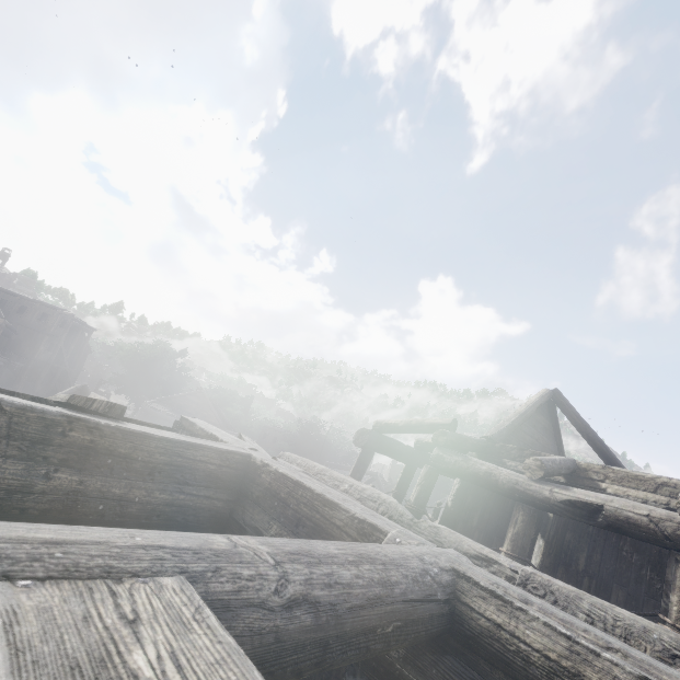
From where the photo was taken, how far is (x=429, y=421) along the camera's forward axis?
30.9ft

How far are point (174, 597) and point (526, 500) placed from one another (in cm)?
772

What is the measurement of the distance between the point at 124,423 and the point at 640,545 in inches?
377

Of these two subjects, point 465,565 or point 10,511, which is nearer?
point 465,565

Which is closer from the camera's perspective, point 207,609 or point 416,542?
point 207,609

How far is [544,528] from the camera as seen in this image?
8.19m

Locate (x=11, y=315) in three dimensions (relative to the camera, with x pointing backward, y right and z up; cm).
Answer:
(-3693, -3479, 238)

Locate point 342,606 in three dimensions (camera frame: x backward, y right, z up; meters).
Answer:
(-1.32, 0.01, -1.01)

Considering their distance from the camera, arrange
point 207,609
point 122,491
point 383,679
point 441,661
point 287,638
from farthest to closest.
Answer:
point 122,491, point 383,679, point 441,661, point 287,638, point 207,609

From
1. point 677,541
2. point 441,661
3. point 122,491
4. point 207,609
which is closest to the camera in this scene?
point 207,609

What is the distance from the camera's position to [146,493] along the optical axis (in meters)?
3.11

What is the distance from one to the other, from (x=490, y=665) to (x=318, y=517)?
150cm

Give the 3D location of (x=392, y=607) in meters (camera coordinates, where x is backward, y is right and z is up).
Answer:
(-1.54, 0.23, -1.18)

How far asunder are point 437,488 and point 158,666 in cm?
5005

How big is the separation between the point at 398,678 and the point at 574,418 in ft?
47.1

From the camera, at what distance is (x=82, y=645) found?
612 mm

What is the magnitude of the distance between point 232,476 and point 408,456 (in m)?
8.70

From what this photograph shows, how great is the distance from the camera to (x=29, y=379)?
39203 mm

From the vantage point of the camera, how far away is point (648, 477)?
7.52 metres

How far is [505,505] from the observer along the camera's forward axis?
9081 millimetres

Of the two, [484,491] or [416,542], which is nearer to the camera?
[416,542]

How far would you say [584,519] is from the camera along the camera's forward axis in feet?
20.5

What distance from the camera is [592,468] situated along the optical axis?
825 cm
